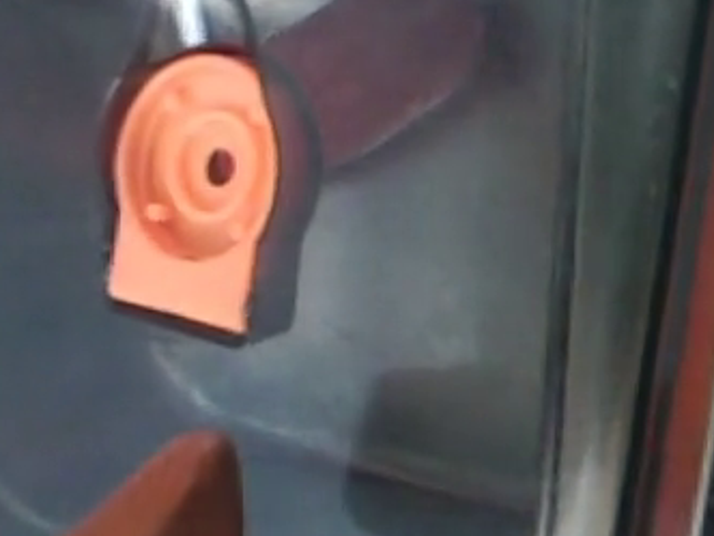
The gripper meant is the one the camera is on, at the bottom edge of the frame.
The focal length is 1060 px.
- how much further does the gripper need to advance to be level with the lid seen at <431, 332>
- About 3.6 inches
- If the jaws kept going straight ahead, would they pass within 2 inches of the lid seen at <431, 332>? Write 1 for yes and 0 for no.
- 1
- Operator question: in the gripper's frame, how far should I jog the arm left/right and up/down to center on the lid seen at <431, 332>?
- 0.4 inches left, 0.9 inches down
